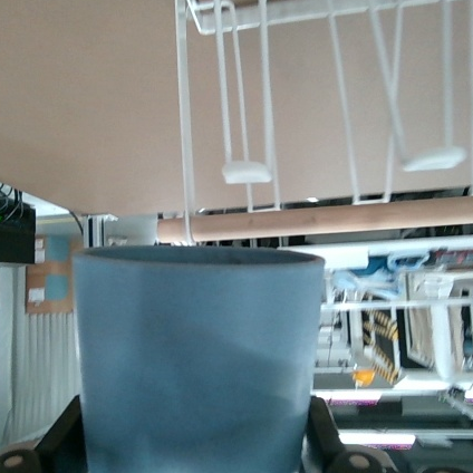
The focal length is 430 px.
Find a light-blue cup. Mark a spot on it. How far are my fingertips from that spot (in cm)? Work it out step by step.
Where the fingertips would meet: at (198, 428), depth ≈ 16.4 cm
Light-blue cup: at (198, 337), depth ≈ 10.0 cm
Ahead = object depth - fingertip depth = 10.0 - 16.4 = -6.4 cm
Right of the fingertips ≈ 0.4 cm
Down from the fingertips ≈ -4.5 cm
Distance = √(ahead² + right² + down²) = √((-6.4)² + 0.4² + (-4.5)²) = 7.8 cm
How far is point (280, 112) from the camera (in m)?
0.485
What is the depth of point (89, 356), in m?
0.117
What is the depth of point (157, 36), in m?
0.340
